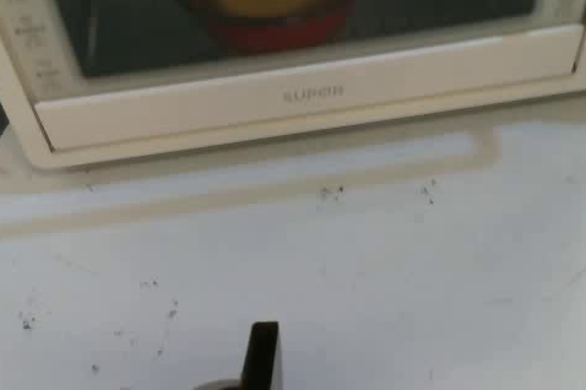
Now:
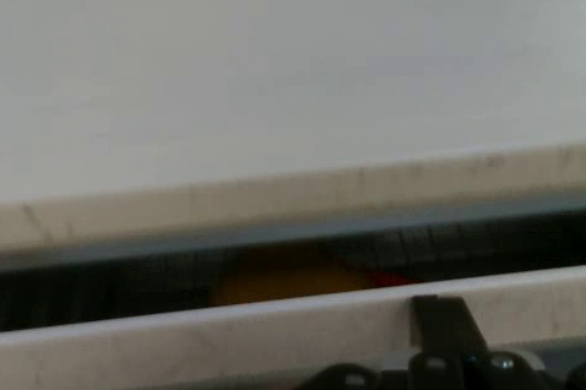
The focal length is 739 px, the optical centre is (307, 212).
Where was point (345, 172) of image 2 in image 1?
out of view
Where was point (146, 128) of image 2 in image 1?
out of view
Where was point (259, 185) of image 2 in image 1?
out of view
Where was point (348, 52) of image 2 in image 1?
out of view
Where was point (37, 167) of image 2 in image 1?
out of view
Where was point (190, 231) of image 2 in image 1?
out of view
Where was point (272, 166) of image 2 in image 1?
out of view
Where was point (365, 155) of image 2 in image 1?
out of view
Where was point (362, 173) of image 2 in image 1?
out of view
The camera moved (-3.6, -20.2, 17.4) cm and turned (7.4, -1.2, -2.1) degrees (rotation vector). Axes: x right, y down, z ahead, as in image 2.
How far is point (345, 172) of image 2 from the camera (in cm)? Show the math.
Match in image 1: out of view, so can't triangulate
Depth ≈ 22.7 cm
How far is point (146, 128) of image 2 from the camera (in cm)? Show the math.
Match in image 1: out of view, so can't triangulate
Depth ≈ 24.9 cm
